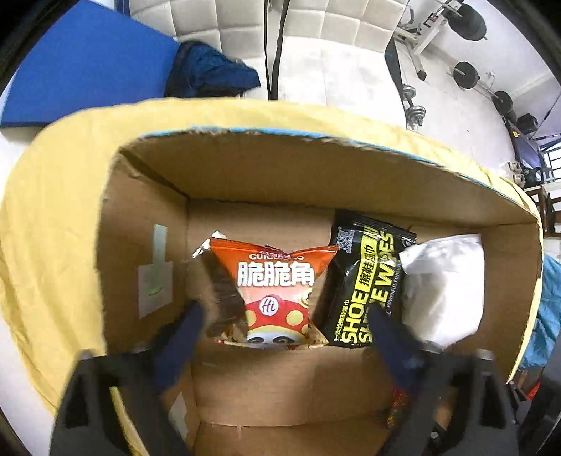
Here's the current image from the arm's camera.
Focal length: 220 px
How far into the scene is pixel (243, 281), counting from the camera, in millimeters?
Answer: Pixel (243, 281) sits about 125 millimeters away.
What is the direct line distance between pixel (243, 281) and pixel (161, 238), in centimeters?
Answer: About 6.1 centimeters apart.
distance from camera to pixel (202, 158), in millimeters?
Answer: Somewhere near 94 millimeters.
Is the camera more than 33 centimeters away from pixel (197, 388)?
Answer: nope
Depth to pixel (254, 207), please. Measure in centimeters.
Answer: I'd say 17.6 centimeters.
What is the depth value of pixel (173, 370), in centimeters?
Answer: 6.6 centimeters.
